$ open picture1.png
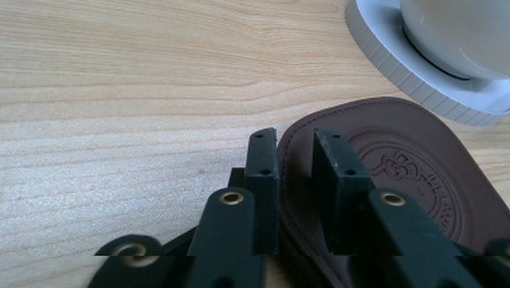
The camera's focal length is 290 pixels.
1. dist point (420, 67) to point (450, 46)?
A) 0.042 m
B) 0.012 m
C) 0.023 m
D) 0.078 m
C)
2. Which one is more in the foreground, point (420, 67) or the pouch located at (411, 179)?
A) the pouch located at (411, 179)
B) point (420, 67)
A)
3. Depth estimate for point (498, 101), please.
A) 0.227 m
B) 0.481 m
A)
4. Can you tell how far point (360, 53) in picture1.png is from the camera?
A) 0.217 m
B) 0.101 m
A)
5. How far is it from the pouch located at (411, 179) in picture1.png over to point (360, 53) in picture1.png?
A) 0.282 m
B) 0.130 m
B)
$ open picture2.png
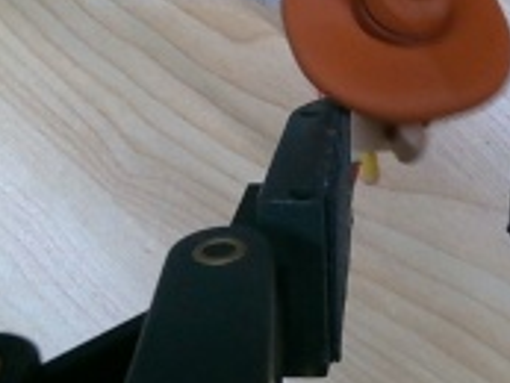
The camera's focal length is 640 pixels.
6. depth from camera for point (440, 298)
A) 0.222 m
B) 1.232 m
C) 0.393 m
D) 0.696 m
A)
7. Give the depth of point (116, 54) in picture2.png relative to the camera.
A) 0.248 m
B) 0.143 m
A)
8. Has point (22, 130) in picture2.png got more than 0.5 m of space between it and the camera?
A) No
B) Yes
A)
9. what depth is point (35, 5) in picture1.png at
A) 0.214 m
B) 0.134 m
B)
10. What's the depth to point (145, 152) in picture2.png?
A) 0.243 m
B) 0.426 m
A)
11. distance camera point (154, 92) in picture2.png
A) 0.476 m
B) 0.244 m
B)
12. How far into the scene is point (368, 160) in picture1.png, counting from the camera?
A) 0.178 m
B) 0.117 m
B)
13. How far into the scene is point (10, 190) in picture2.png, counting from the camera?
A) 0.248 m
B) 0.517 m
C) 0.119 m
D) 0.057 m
A)
